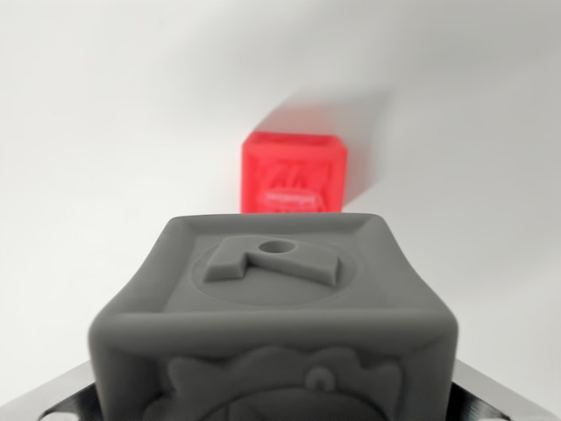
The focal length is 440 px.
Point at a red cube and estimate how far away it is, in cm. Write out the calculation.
Position in the image: (293, 173)
Endpoints: (242, 172), (344, 174)
Span in the image = √((344 - 242)² + (174 - 172)²) = 102 px
Actual span ≈ 5.3 cm
Depth = focal length × actual span / span in the image = 440 × 5.3 / 102 = 22.9 cm
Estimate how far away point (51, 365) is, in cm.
32.5
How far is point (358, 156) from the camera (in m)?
0.278
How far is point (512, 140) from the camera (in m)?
0.274
